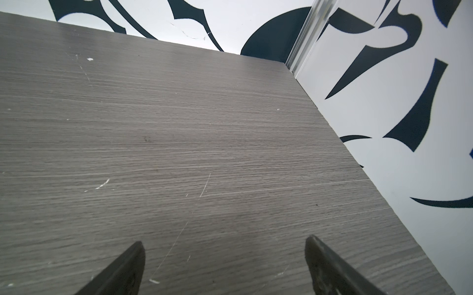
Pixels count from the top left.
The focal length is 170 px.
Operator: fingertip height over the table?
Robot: 5.2 cm
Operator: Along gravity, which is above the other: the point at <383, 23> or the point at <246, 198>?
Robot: The point at <383, 23>
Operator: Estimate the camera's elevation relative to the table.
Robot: 15.3 cm
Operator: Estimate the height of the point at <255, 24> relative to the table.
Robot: 6.4 cm
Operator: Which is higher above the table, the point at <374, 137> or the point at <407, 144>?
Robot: The point at <407, 144>
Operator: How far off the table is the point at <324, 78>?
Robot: 3.1 cm
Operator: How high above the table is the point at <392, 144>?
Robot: 3.2 cm
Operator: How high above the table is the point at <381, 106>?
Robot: 6.0 cm
